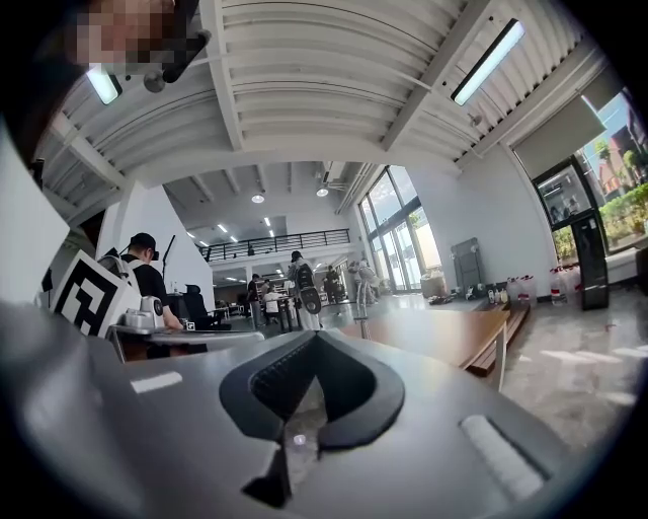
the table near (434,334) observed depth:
0.66 metres
